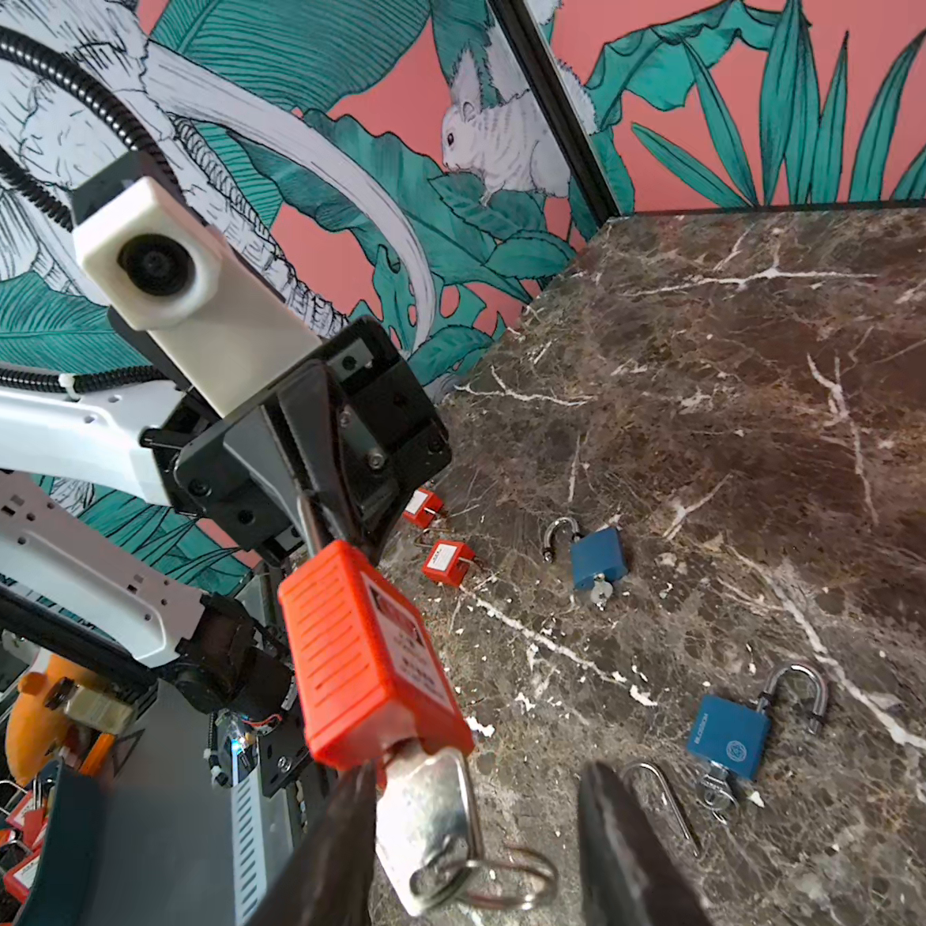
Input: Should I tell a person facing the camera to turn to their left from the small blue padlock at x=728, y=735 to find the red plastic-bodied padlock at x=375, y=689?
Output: No.
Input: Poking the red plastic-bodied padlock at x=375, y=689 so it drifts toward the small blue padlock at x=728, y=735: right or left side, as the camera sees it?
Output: Left.
